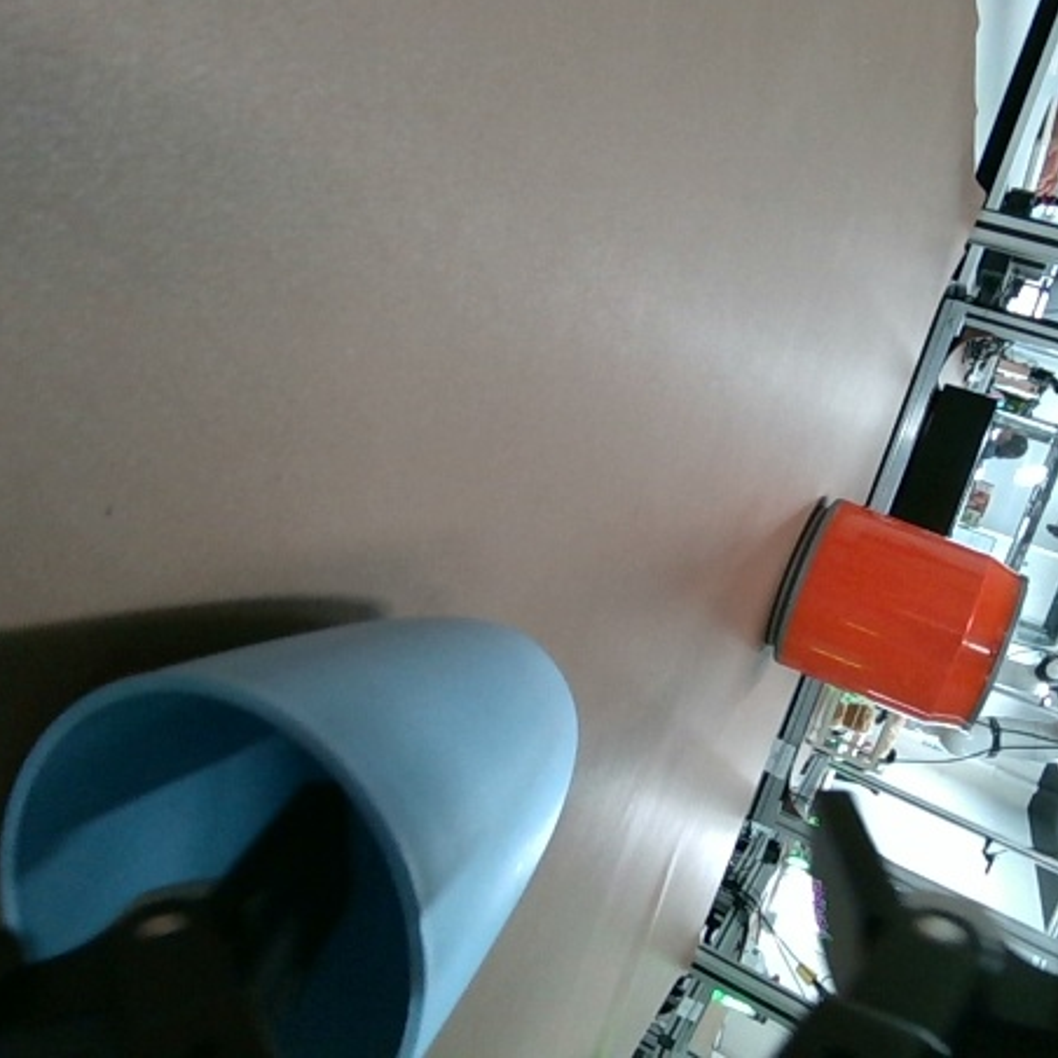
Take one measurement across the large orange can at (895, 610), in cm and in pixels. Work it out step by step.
Physical span ≈ 16.7 cm
Opposite edges: (862, 694), (928, 532)
Span in the image = sqrt((928 - 862)^2 + (694 - 532)^2) = 175 px
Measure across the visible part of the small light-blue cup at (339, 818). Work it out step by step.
Physical span ≈ 8.4 cm
Opposite edges: (65, 714), (522, 888)
Span in the image = sqrt((522 - 65)^2 + (888 - 714)^2) = 489 px
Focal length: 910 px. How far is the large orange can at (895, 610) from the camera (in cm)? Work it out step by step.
Depth = focal length * physical span / span in the image = 910 * 16.7 / 175 = 86.8 cm
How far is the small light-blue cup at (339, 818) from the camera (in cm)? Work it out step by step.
Depth = focal length * physical span / span in the image = 910 * 8.4 / 489 = 15.6 cm
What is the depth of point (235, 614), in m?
0.180
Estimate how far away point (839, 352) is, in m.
0.712
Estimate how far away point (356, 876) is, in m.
0.156
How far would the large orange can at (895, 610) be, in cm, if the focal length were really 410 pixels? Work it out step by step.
Depth = focal length * physical span / span in the image = 410 * 16.7 / 175 = 39.1 cm
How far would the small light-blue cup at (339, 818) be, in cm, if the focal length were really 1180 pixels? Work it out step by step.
Depth = focal length * physical span / span in the image = 1180 * 8.4 / 489 = 20.3 cm
